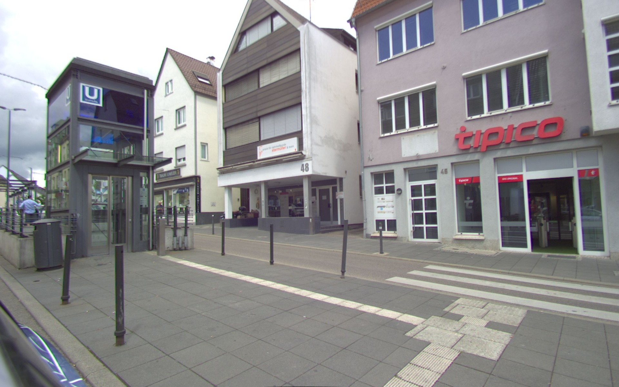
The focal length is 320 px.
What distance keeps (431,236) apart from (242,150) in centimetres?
1184

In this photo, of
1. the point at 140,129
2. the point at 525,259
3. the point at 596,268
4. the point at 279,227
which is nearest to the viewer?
the point at 596,268

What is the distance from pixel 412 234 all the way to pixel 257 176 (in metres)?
9.21

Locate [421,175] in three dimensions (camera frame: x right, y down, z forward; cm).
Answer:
(511, -72, 1405)

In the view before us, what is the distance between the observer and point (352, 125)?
733 inches

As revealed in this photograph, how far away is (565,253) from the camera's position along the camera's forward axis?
30.7 ft

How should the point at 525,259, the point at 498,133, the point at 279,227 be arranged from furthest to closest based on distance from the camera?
the point at 279,227 > the point at 498,133 > the point at 525,259

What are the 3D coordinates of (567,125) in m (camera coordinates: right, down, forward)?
(7.56, -1.88, 9.25)

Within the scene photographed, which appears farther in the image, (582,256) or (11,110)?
(11,110)

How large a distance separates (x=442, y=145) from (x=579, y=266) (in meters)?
5.35

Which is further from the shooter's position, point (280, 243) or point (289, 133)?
point (289, 133)

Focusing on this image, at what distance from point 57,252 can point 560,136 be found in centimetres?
1323

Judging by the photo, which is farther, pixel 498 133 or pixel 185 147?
pixel 185 147

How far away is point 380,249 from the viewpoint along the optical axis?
1079cm

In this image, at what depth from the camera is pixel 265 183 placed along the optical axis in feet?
59.6

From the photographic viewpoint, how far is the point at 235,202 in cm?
2515

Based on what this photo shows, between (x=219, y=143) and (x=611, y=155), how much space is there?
2167cm

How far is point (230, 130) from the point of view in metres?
20.3

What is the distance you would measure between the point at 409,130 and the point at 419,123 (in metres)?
2.20

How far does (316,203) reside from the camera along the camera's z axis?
62.2ft

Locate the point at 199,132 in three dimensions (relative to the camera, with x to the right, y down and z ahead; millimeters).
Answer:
(-7560, -4163, 23123)

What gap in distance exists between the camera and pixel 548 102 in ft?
31.6

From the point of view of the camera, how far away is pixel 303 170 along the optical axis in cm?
1586
